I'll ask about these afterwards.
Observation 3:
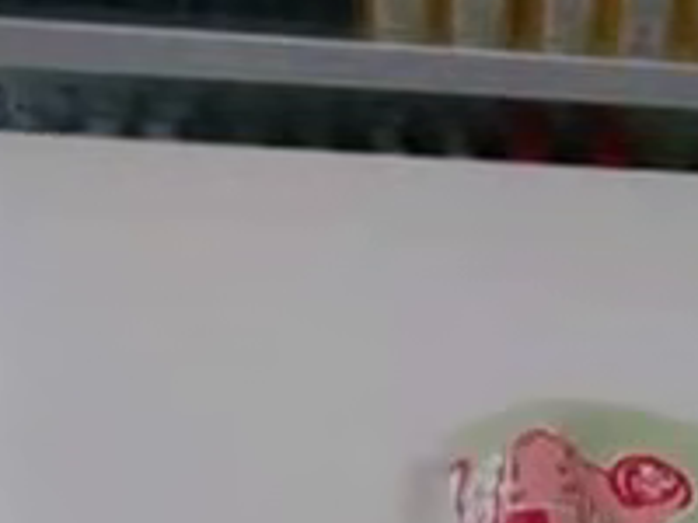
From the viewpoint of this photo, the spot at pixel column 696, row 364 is 357 millimeters away.
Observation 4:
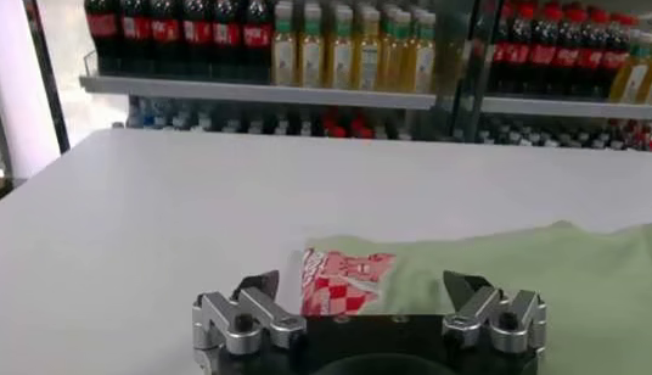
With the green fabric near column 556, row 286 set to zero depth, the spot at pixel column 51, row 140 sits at 1465 millimeters.
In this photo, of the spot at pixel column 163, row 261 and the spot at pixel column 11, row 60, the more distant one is the spot at pixel column 11, row 60.
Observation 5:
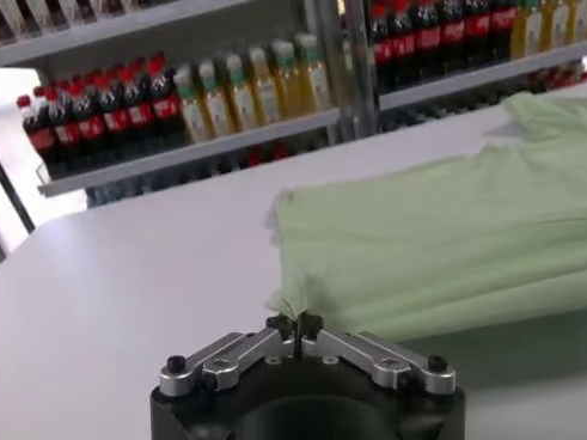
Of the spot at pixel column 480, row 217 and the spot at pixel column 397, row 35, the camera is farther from the spot at pixel column 397, row 35.
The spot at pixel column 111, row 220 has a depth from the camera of 558 millimeters.
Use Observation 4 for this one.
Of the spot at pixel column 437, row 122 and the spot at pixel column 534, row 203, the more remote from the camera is the spot at pixel column 437, row 122.
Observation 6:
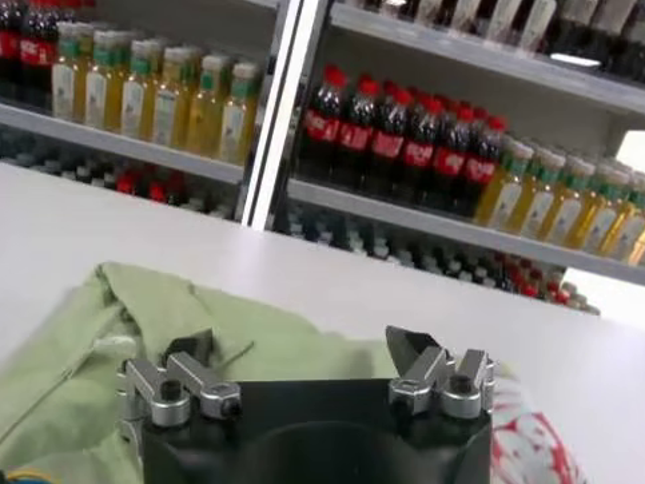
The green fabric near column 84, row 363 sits 207 millimeters from the camera.
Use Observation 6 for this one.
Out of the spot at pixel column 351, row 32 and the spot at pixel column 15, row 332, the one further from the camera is the spot at pixel column 351, row 32.
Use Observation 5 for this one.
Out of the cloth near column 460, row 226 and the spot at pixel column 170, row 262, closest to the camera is the cloth near column 460, row 226.
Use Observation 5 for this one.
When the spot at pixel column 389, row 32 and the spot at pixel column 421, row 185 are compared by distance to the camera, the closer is the spot at pixel column 421, row 185.
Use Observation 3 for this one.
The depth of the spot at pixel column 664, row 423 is 318 millimeters.
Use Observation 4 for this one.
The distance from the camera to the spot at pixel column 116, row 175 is 411 millimeters.
